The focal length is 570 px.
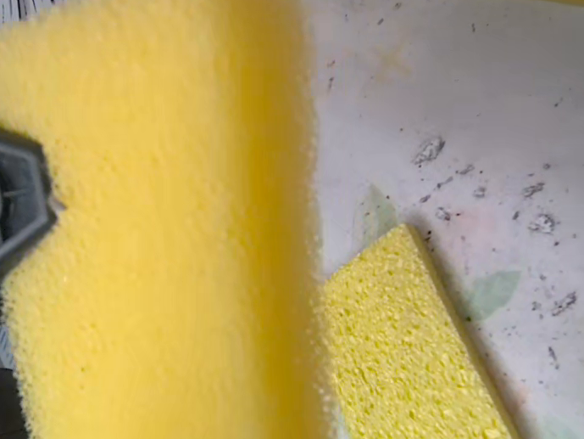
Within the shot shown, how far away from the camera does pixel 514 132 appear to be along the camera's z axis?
0.302m

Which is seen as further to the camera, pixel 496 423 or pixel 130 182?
pixel 496 423

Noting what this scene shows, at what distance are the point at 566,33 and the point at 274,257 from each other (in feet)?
0.829

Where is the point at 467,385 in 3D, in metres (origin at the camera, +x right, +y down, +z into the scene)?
(0.081, 0.075, 0.273)

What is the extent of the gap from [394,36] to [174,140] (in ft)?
0.935

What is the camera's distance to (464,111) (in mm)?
320

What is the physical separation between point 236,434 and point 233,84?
0.177 ft

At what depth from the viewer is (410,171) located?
0.331 m

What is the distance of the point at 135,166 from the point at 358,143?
0.268 m

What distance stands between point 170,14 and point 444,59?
0.264 meters

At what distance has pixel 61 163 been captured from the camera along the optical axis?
0.335ft

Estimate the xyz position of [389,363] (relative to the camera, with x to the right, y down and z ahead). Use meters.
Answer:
(0.049, 0.072, 0.298)

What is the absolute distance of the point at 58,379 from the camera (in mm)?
109

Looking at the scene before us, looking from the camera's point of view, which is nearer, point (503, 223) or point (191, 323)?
point (191, 323)

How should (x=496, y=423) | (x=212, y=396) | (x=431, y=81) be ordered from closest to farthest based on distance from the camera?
(x=212, y=396) < (x=496, y=423) < (x=431, y=81)

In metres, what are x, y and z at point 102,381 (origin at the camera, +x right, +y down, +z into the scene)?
(-0.037, 0.029, 0.103)

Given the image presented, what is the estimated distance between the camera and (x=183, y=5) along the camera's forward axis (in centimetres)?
9.1

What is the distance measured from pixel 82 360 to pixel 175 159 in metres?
0.043

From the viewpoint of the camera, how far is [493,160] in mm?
305

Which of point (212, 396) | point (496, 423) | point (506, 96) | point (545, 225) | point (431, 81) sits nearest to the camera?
point (212, 396)

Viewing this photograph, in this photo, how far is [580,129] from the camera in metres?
0.284

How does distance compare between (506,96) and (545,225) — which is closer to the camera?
(545,225)

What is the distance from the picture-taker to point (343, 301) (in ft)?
1.055
